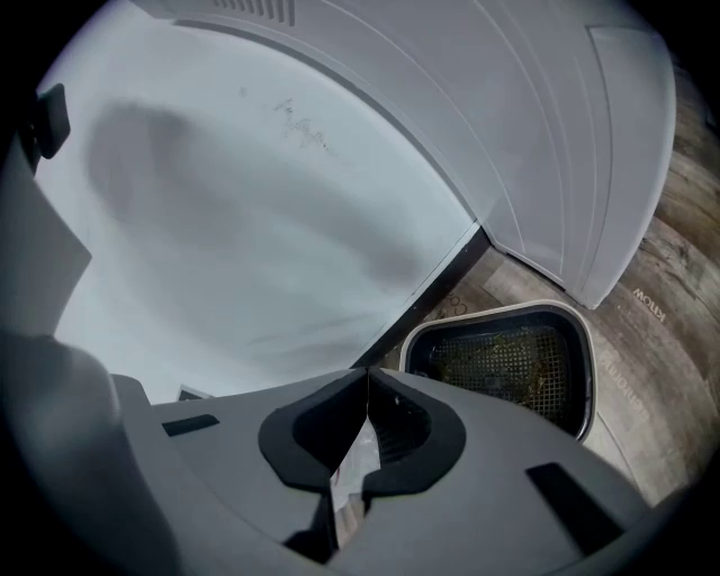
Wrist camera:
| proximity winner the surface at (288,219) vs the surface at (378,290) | the surface at (288,219) |
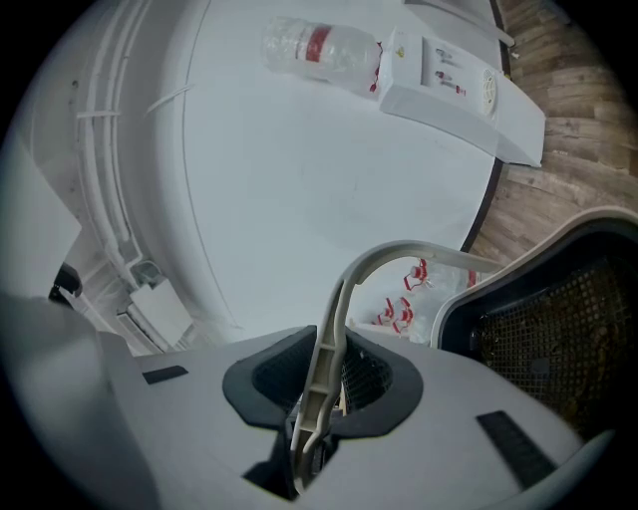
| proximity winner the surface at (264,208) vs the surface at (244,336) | the surface at (264,208) |
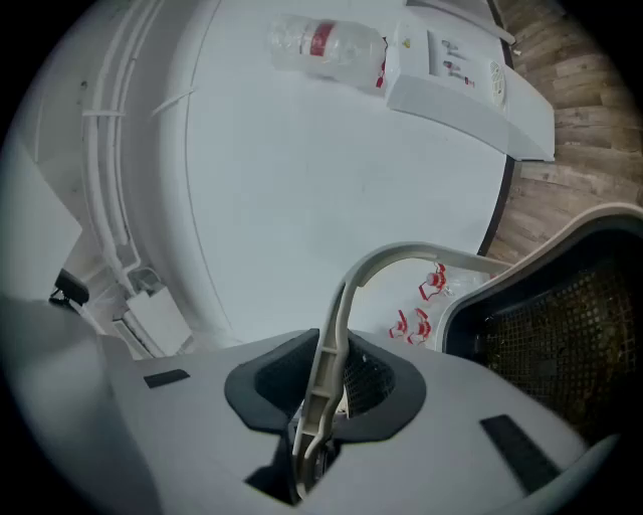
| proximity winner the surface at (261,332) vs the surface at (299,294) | the surface at (299,294) |
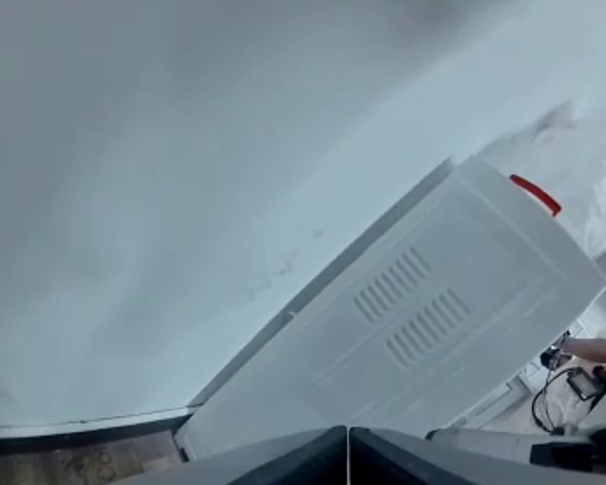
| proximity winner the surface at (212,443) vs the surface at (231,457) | the surface at (231,457) |
